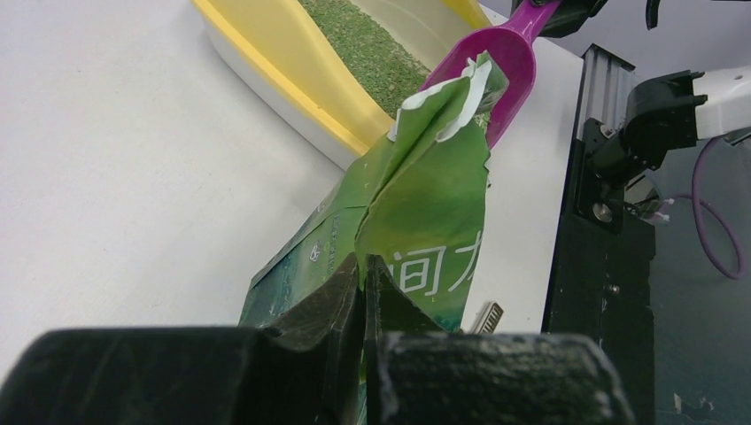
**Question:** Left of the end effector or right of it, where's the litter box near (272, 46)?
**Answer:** left

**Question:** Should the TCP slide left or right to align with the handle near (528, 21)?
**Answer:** right

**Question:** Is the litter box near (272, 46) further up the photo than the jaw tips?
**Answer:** yes

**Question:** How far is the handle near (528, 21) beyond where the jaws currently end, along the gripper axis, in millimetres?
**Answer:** approx. 186 millimetres

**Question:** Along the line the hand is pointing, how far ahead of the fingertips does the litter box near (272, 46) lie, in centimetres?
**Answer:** approx. 26.0 centimetres

